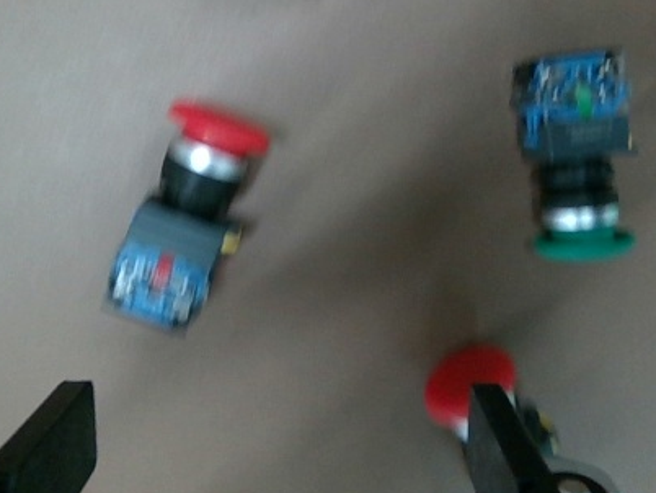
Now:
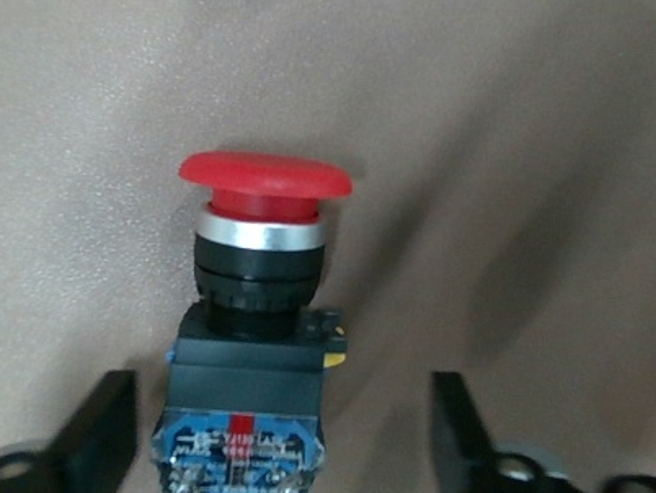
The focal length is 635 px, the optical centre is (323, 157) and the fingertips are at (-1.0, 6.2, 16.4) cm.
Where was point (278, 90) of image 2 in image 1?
[245, 73]
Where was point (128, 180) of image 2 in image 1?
[135, 104]
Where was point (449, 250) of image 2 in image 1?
[325, 204]
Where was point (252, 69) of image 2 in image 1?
[232, 55]
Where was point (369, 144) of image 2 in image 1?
[294, 124]
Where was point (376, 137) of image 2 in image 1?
[299, 121]
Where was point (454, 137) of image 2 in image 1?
[348, 134]
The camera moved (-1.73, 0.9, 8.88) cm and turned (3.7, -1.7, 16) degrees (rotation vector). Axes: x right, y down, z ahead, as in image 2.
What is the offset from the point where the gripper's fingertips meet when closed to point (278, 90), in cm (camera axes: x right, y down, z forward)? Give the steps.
In image 1: (245, 73)
Lens distortion: small
Without the rotation = (245, 73) rotated by (-3.7, 1.7, -16) degrees = (250, 136)
Parallax in y = 136 − 90 = 46 px
Pixels from centre = 136 − 157 = -21 px
Depth = (focal length × move down − pixels from centre × move ahead) ÷ parallax = (635 × 0.9 − (-21) × 8.88) ÷ 46 = (571.5 − (-186.48)) ÷ 46 = 757.98 ÷ 46 = 16.5 cm
Right of the camera = (x − centre x) × depth ÷ focal length = (278 − 323) × 16.5 ÷ 635 = -1.2 cm
Down from the camera = (y − centre y) × depth ÷ focal length = (90 − 157) × 16.5 ÷ 635 = -1.7 cm
Offset = (right, down, depth) − fingertips = (-1.2, -1.7, 16.5) − (-1.0, 6.2, 16.4) = (-0.2, -7.9, 0.1) cm
If I closed now, would that point be between the fingertips? no
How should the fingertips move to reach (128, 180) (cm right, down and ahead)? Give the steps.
In image 1: (135, 104)
Lens distortion: small
Without the rotation = (135, 104) rotated by (-3.7, 1.7, -16) degrees = (154, 196)
Parallax in x = 154 − 128 = 26 px
Pixels from centre = 154 − 323 = -169 px
Depth = (focal length × move right − pixels from centre × move ahead) ÷ parallax = (635 × (-1.73) − (-169) × 8.88) ÷ 26 = (-1098.55 − (-1500.72)) ÷ 26 = 402.17 ÷ 26 = 15.5 cm
Right of the camera = (x − centre x) × depth ÷ focal length = (128 − 323) × 15.5 ÷ 635 = -4.8 cm
Down from the camera = (y − centre y) × depth ÷ focal length = (180 − 157) × 15.5 ÷ 635 = 0.6 cm
Offset = (right, down, depth) − fingertips = (-4.8, 0.6, 15.5) − (-1.0, 6.2, 16.4) = (-3.8, -5.6, -0.9) cm
If I closed now, would that point be between the fingertips? no
